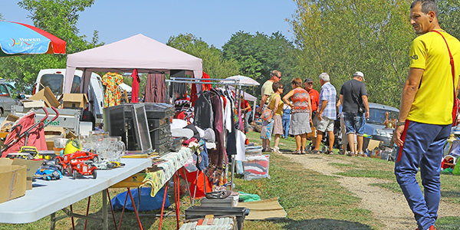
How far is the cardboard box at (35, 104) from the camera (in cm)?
646.1
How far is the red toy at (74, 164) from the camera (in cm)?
290.0
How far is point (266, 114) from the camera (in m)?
11.688
